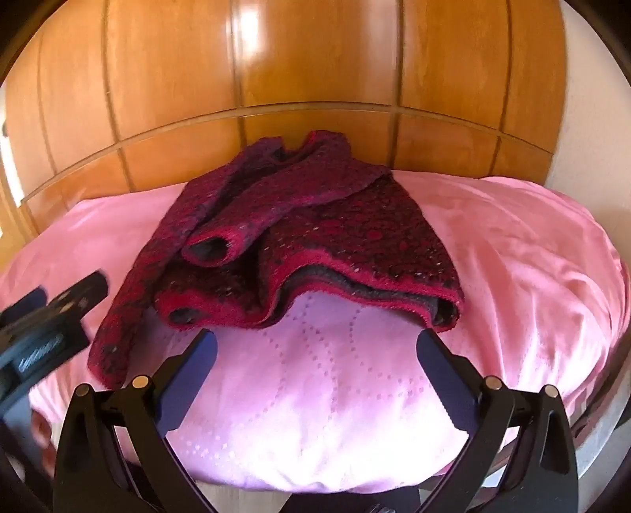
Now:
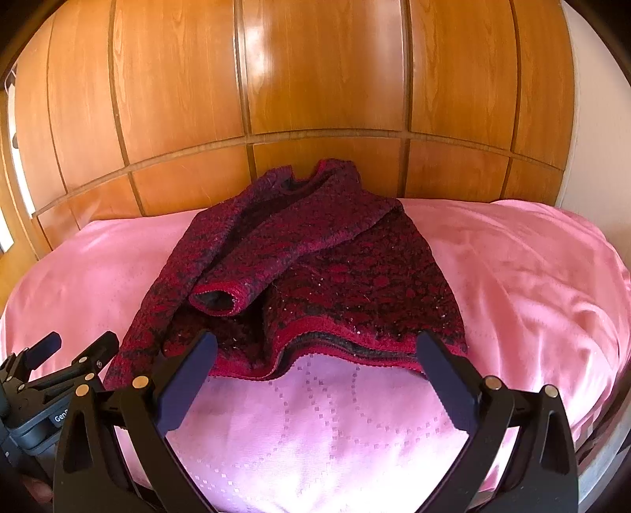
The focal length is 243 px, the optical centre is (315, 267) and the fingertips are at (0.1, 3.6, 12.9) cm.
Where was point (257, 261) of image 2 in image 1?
[252, 210]
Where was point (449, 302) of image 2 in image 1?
[442, 254]
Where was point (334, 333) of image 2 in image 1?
[332, 267]
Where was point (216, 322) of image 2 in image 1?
[209, 274]
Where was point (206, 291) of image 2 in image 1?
[199, 240]
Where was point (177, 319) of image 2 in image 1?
[169, 273]
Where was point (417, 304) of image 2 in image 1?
[410, 255]
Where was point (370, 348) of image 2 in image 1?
[368, 285]
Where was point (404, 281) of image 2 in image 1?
[396, 236]
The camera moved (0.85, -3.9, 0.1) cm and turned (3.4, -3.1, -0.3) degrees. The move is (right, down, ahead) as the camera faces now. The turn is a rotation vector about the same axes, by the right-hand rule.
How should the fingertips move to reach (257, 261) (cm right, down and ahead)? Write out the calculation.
In image 1: (252, 210)
Lens distortion: small
With the camera's turn undone = (252, 210) rotated by (-3.4, 3.1, 0.3) degrees = (267, 225)
Shift in y = 225 − 261 = -36 px
Pixels from centre = 225 − 267 = -42 px
Depth = (focal length × move down − pixels from centre × move ahead) / shift = (243 × (-3.9) − (-42) × 0.1) / (-36) = (-947.7 − (-4.2)) / (-36) = -943.5 / (-36) = 26.2 cm
Right of the camera ≈ -6.4 cm
Down from the camera ≈ -0.6 cm
Offset = (right, down, depth) − fingertips = (-6.4, -0.6, 26.2) − (0.1, 3.6, 12.9) = (-6.5, -4.2, 13.3) cm
Between the fingers? no
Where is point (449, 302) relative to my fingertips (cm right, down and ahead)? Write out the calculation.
In image 1: (442, 254)
Lens distortion: too large to triangulate
Depth by eye ≈ 24.8 cm
Right of the camera ≈ 15.6 cm
Down from the camera ≈ 4.0 cm
Offset = (right, down, depth) − fingertips = (15.6, 4.0, 24.8) − (0.1, 3.6, 12.9) = (15.5, 0.4, 11.9) cm
Between the fingers? no
